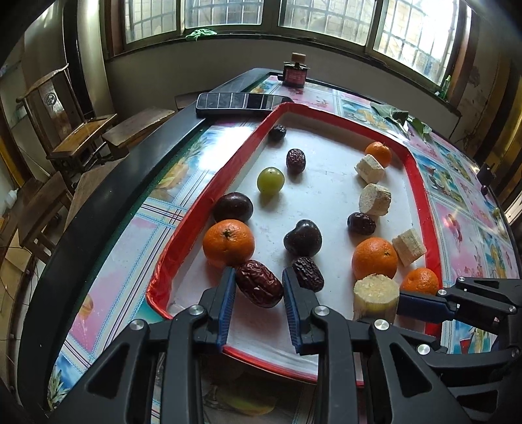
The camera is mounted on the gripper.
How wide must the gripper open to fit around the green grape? Approximately 2.2 centimeters.
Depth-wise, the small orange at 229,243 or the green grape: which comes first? The small orange.
